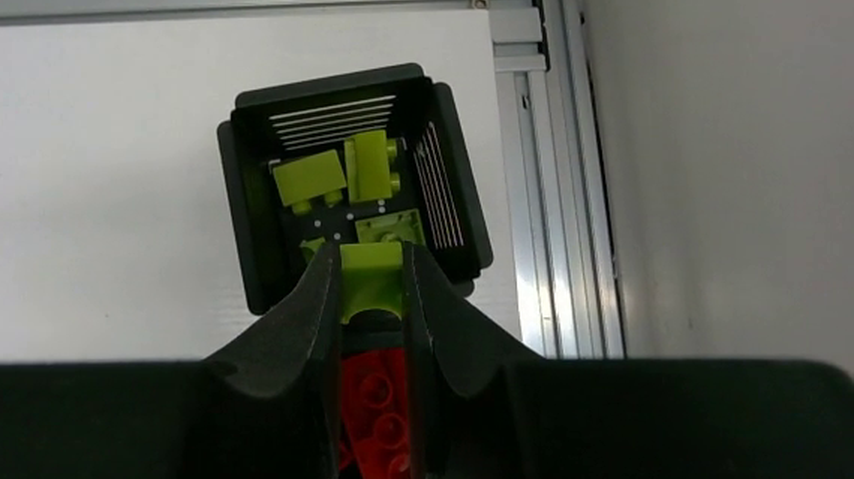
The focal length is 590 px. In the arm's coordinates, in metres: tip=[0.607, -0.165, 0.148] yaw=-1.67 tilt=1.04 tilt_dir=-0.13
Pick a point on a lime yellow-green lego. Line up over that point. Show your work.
Lime yellow-green lego: at (369, 265)
Going straight down, the gripper lands at: (374, 254)
Error right in the image ≈ -0.003 m
Error up in the image ≈ -0.003 m
Image right, in the arm's axes = (cos(yaw), sin(yaw)) = (cos(-1.67), sin(-1.67)) = (-0.099, -0.995)
Image up, in the arm's axes = (-sin(yaw), cos(yaw)) = (0.995, -0.099)
Move = error right × image right + error up × image up = -0.003 × (-0.099, -0.995) + (-0.003) × (0.995, -0.099) = (-0.003, 0.003) m
New position = tip + move = (0.607, -0.165) + (-0.003, 0.003) = (0.604, -0.162) m
Distance to move = √((-0.003)² + 0.003²) = 0.004 m
Already lined up (within 0.02 m)? 0.004 < 0.02, so yes
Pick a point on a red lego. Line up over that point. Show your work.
Red lego: at (372, 377)
Going straight down, the gripper lands at: (374, 254)
Error right in the image ≈ 0.003 m
Error up in the image ≈ -0.044 m
Image right, in the arm's axes = (cos(yaw), sin(yaw)) = (cos(-1.67), sin(-1.67)) = (-0.099, -0.995)
Image up, in the arm's axes = (-sin(yaw), cos(yaw)) = (0.995, -0.099)
Move = error right × image right + error up × image up = 0.003 × (-0.099, -0.995) + (-0.044) × (0.995, -0.099) = (-0.044, 0.001) m
New position = tip + move = (0.607, -0.165) + (-0.044, 0.001) = (0.563, -0.164) m
Distance to move = √((-0.044)² + 0.001²) = 0.044 m
Already lined up (within 0.02 m)? 0.044 ≥ 0.02, so no
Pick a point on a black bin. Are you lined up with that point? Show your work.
Black bin: at (276, 123)
Going straight down, the gripper lands at: (374, 254)
Error right in the image ≈ -0.035 m
Error up in the image ≈ 0.054 m
Image right, in the arm's axes = (cos(yaw), sin(yaw)) = (cos(-1.67), sin(-1.67)) = (-0.099, -0.995)
Image up, in the arm's axes = (-sin(yaw), cos(yaw)) = (0.995, -0.099)
Move = error right × image right + error up × image up = -0.035 × (-0.099, -0.995) + 0.054 × (0.995, -0.099) = (0.057, 0.029) m
New position = tip + move = (0.607, -0.165) + (0.057, 0.029) = (0.664, -0.136) m
Distance to move = √(0.057² + 0.029²) = 0.064 m
Lined up (within 0.02 m)? 0.064 ≥ 0.02, so no
